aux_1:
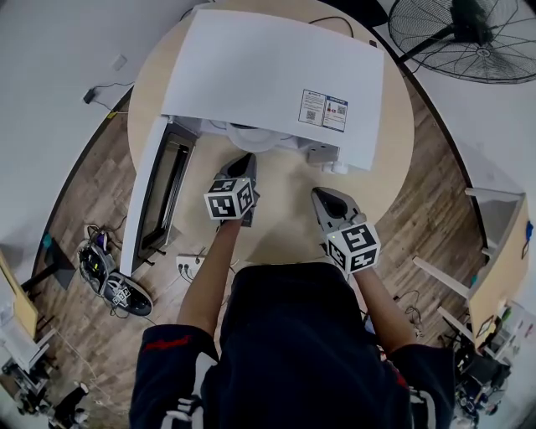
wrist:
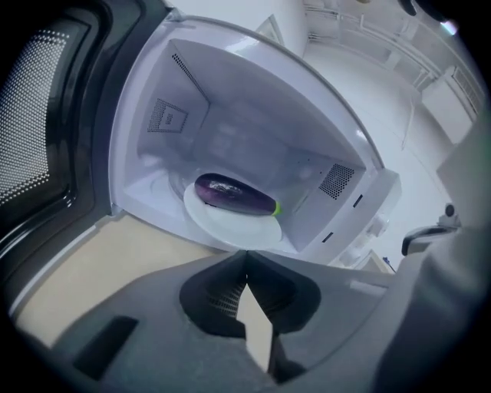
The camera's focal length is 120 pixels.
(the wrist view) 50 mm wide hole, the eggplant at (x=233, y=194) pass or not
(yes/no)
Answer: yes
